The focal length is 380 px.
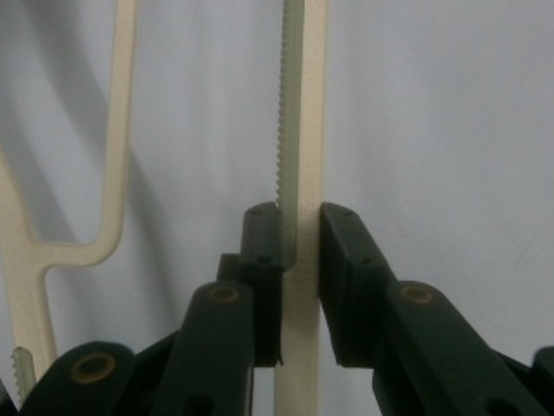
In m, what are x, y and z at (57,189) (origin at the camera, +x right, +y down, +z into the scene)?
(-0.088, -0.007, 0.147)

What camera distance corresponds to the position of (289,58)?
8.7cm

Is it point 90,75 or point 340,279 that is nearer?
point 340,279

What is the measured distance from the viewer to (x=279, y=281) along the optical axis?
0.073 meters

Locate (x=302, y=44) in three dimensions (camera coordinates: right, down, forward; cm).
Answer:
(0.6, -3.7, 8.6)

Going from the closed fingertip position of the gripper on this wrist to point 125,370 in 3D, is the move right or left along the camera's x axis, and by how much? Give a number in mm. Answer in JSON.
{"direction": "left", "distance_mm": 27}

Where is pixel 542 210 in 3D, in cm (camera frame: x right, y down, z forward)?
(10.1, 0.1, 14.7)

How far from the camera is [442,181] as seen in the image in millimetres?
147

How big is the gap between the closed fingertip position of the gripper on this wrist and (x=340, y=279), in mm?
38

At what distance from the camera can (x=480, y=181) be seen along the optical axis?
14.7cm

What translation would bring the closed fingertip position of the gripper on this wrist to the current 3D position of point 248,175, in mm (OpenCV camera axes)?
(-16, -19, 34)

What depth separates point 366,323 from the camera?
0.074m

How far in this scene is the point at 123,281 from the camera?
0.148 metres

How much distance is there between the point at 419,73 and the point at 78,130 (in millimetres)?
135

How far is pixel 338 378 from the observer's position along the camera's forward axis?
146 mm

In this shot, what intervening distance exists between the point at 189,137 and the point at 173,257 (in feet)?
0.156

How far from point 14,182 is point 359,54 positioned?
4.83 inches

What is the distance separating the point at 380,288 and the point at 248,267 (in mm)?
25

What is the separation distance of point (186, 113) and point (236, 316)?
10.4cm

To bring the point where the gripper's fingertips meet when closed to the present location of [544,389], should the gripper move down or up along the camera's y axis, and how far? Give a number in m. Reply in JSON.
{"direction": "down", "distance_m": 0.019}

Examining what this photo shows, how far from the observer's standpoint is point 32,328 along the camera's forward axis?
9.0 centimetres

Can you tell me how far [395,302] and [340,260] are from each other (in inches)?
0.54

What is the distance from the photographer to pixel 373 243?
7.9 cm

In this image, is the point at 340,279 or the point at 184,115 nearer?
the point at 340,279
